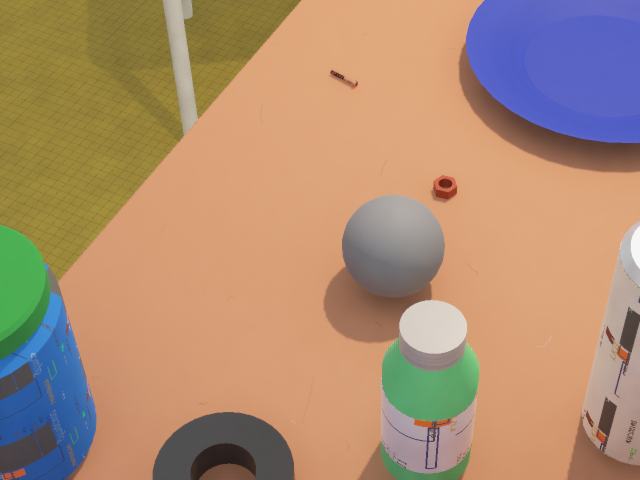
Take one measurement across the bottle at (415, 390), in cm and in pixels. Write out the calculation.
Actual size: about 4.4 cm
Endpoints: (381, 390), (477, 390)
Size in pixels = 477 - 381 = 96 px
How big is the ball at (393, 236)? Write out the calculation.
Actual size: about 5.5 cm
Endpoints: (393, 195), (393, 297)
Size in pixels = 297 - 195 = 102 px
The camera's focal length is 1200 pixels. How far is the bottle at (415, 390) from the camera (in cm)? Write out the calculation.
Distance from the camera = focal length * actual size / size in pixels = 1200 * 4.4 / 96 = 55.0 cm
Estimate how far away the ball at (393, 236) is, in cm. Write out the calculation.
Distance from the camera = focal length * actual size / size in pixels = 1200 * 5.5 / 102 = 64.7 cm
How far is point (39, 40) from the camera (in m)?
2.329
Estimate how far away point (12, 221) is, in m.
2.007
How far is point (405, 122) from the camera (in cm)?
77.1
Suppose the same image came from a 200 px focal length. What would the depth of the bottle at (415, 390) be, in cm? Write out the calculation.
Distance from the camera = focal length * actual size / size in pixels = 200 * 4.4 / 96 = 9.2 cm
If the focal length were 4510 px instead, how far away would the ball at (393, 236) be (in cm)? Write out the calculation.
Distance from the camera = focal length * actual size / size in pixels = 4510 * 5.5 / 102 = 243.2 cm
